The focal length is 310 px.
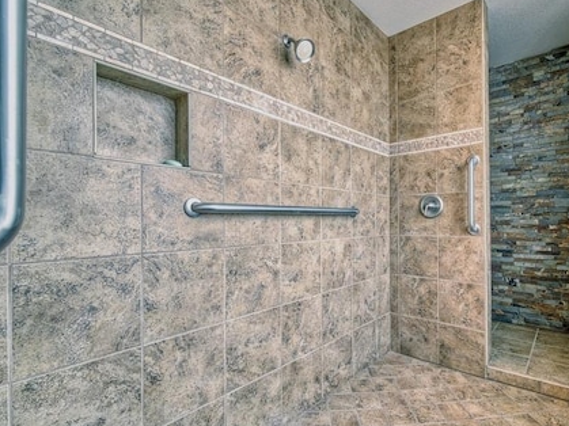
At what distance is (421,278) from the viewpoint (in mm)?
1804

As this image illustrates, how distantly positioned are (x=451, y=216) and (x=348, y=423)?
1230mm

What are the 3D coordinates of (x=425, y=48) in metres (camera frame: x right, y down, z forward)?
(0.91, -1.05, 1.83)

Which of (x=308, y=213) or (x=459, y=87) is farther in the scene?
(x=459, y=87)

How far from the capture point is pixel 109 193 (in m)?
0.94

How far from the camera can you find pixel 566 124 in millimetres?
1951

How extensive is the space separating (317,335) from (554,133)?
7.60 ft

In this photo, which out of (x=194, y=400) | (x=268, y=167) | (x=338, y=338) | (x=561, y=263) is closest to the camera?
(x=194, y=400)

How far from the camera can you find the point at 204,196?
3.66 ft

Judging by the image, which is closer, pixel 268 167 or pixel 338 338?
pixel 268 167

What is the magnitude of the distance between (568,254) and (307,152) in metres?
2.15

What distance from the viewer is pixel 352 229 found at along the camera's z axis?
1710 mm

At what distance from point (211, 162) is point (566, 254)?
2.55 meters

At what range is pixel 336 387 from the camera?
157 cm

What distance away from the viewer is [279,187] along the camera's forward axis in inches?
52.9

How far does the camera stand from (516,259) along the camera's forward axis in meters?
2.19

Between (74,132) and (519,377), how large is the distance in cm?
214

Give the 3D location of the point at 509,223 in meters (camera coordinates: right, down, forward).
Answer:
(1.88, 0.08, 2.23)

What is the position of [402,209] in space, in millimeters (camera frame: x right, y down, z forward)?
(804, -21, 1920)

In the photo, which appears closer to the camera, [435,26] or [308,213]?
[308,213]

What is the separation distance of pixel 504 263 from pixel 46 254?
2.80m

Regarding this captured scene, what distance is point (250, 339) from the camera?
1.22 m

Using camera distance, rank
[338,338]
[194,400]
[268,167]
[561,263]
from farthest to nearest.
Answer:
[561,263] → [338,338] → [268,167] → [194,400]
